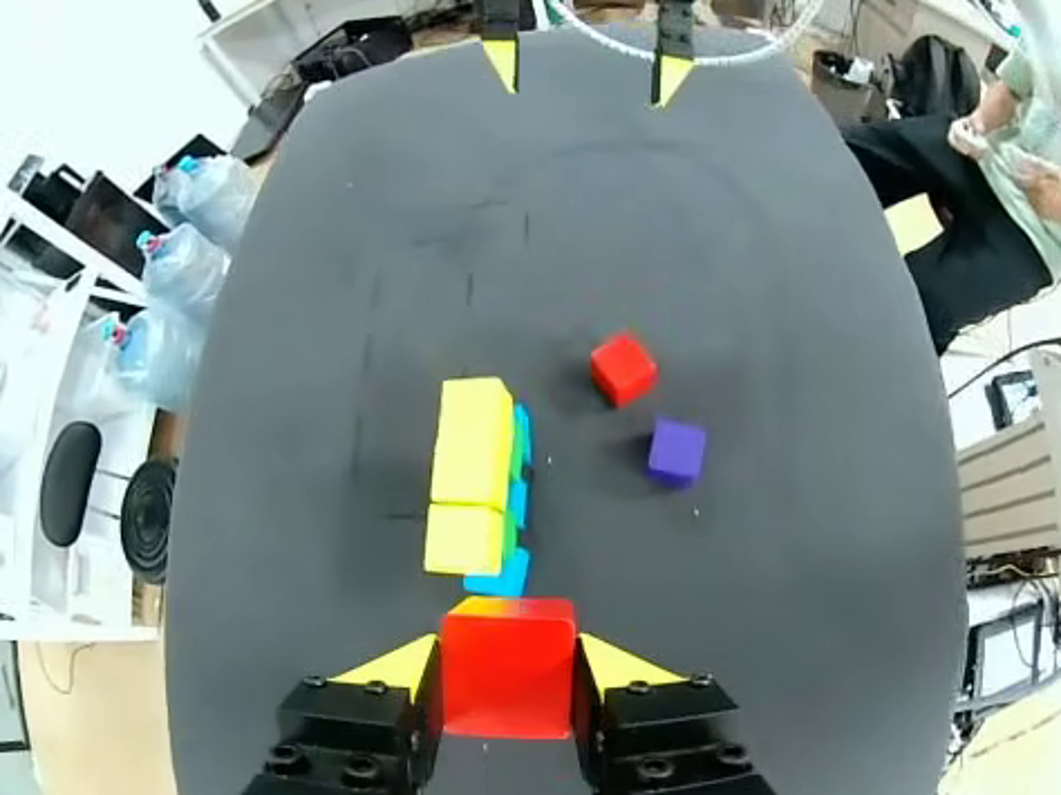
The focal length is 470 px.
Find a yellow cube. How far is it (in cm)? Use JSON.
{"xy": [462, 531], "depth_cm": 21.6}
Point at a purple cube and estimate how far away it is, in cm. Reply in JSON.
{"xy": [674, 457], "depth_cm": 26.0}
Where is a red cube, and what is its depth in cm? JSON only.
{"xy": [625, 372], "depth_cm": 27.9}
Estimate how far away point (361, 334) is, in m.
0.367
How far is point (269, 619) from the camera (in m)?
0.327
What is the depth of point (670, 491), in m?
0.286
